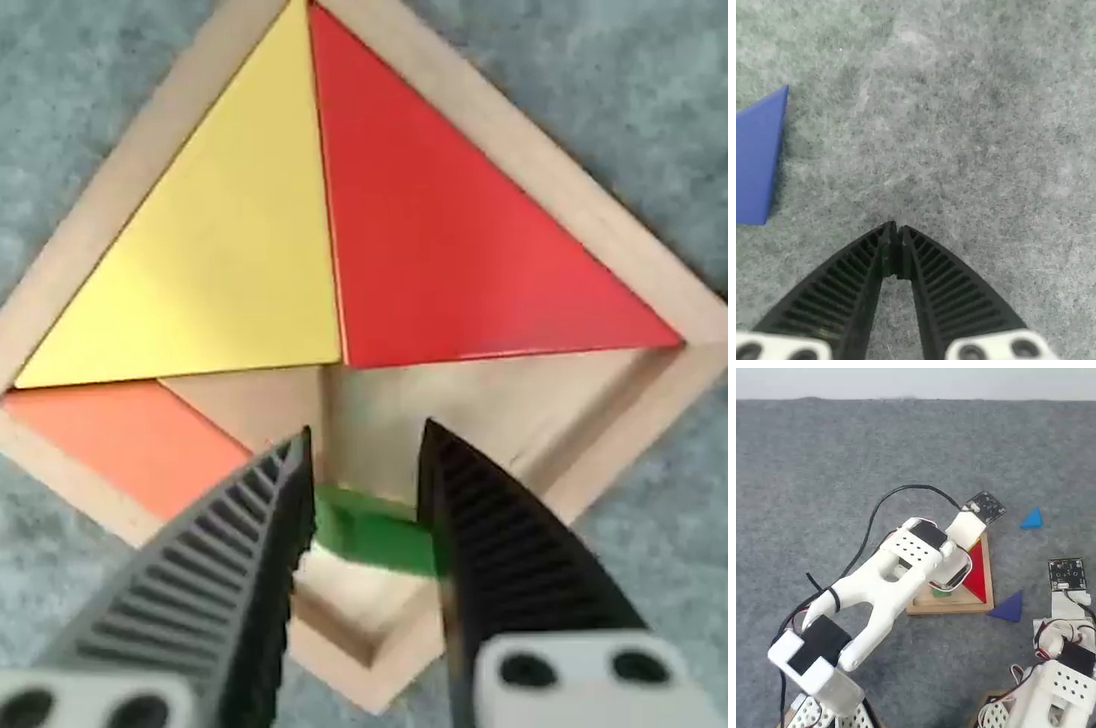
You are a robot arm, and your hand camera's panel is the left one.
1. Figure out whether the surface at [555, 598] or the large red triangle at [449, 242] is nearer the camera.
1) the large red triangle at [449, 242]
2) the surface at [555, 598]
2
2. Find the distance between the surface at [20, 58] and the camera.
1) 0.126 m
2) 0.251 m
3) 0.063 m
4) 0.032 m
1
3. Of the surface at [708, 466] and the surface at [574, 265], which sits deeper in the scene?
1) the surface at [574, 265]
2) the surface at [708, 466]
2
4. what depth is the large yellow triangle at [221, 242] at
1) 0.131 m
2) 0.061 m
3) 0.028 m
1
